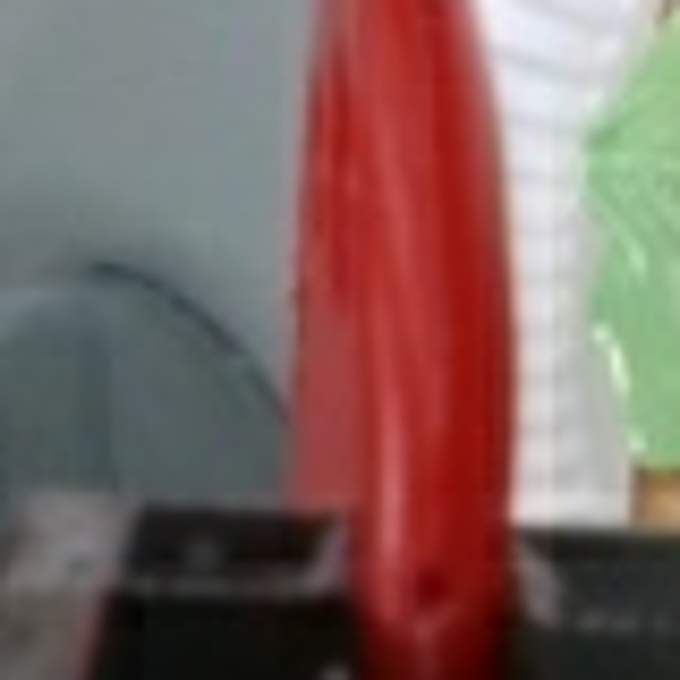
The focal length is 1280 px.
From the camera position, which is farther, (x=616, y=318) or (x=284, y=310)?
(x=284, y=310)

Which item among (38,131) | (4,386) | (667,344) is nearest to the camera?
(667,344)

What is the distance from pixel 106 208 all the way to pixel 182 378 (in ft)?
0.22

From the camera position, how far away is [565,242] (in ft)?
0.65

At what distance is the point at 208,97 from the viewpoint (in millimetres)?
291

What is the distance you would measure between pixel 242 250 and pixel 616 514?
0.390ft

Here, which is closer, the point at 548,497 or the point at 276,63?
the point at 548,497

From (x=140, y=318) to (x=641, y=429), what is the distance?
0.15 metres

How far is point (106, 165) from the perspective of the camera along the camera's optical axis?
0.33 meters

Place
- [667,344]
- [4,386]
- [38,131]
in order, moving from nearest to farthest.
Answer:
1. [667,344]
2. [4,386]
3. [38,131]

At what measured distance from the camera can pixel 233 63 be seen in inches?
11.11

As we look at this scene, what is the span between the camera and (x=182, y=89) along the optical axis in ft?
0.98

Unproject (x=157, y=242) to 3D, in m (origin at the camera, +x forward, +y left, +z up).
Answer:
(0.312, 0.044, 0.023)

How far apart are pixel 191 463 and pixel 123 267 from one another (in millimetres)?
74

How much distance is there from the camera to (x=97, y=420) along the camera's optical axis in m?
0.27

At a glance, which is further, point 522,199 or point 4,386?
point 4,386

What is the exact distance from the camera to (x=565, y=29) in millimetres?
191

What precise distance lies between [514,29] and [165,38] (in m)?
0.13

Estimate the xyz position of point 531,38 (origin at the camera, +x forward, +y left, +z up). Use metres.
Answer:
(0.194, -0.028, 0.044)

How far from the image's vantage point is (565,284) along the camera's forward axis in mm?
199

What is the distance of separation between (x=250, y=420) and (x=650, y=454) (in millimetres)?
120

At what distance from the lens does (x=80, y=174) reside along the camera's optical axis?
0.34 m

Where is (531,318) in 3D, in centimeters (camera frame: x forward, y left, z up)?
(20.2, -3.0, 0.3)
